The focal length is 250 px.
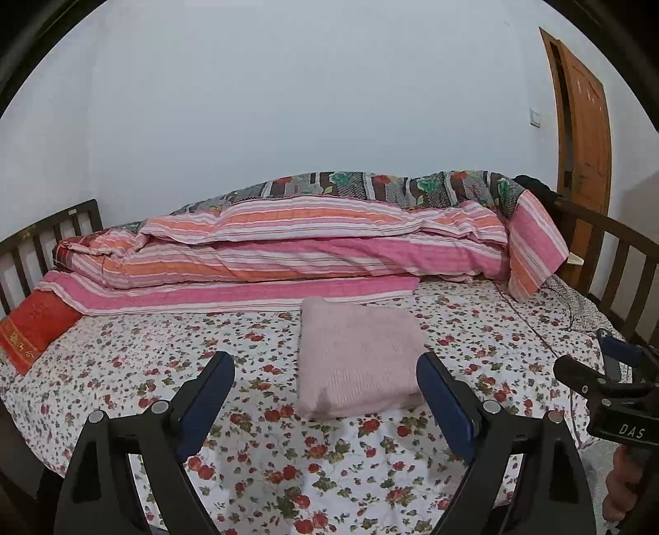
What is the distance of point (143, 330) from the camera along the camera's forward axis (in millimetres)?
483

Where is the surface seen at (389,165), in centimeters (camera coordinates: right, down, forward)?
(23.5, -44.4, 83.8)

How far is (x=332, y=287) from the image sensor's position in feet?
2.091

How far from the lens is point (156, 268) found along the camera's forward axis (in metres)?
0.605

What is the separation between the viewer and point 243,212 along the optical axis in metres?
0.623

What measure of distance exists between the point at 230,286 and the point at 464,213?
69.7cm

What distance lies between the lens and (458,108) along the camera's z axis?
75.6 centimetres

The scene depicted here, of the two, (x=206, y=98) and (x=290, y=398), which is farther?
(x=206, y=98)

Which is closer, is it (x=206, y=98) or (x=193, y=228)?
(x=193, y=228)

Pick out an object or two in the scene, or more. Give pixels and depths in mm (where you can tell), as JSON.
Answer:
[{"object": "floral bedsheet", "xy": [263, 465], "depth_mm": 248}, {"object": "pillow", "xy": [32, 329]}, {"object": "folded pink garment", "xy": [358, 358], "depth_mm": 365}, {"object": "rolled quilt", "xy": [288, 247], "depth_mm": 612}]

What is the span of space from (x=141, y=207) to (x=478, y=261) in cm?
130.4

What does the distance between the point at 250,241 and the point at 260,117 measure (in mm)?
530

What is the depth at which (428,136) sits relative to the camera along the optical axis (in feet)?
2.640

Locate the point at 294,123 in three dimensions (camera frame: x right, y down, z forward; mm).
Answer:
(-114, -586, 772)

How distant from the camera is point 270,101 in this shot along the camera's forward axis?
73.2 cm

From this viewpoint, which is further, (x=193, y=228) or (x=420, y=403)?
(x=193, y=228)

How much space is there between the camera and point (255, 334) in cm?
49.7

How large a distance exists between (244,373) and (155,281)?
460mm
